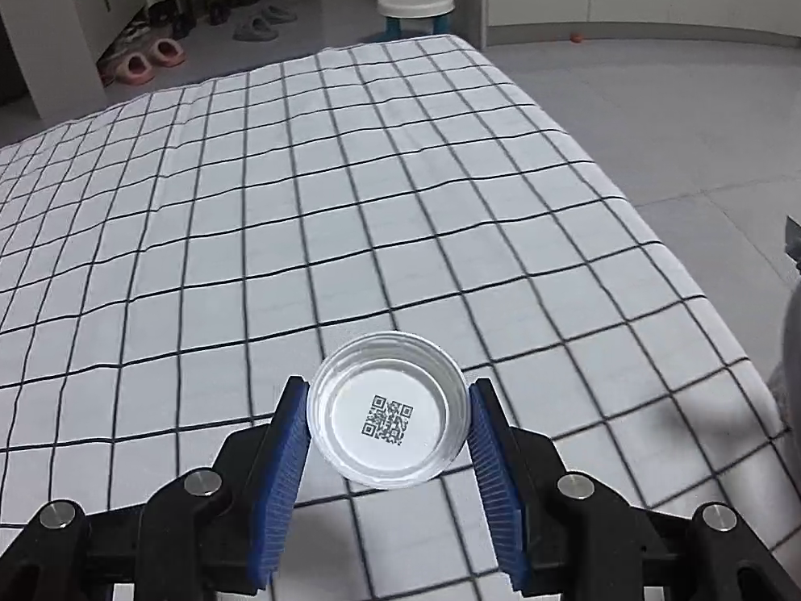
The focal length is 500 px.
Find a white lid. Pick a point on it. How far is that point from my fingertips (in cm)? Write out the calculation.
Where the fingertips would meet: at (388, 395), depth ~ 13.1 cm
White lid: at (386, 398), depth ~ 12.7 cm
Ahead = object depth - fingertip depth = 12.7 - 13.1 = -0.4 cm
Right of the fingertips ~ 0.0 cm
Down from the fingertips ~ 0.0 cm
Straight-line distance = sqrt(ahead**2 + right**2 + down**2) = sqrt((-0.4)**2 + 0.0**2 + 0.0**2) = 0.4 cm
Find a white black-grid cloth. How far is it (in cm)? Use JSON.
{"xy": [113, 292], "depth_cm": 28.4}
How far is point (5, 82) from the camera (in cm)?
194.7
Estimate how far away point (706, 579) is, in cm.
5.0
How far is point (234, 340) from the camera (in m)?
0.252
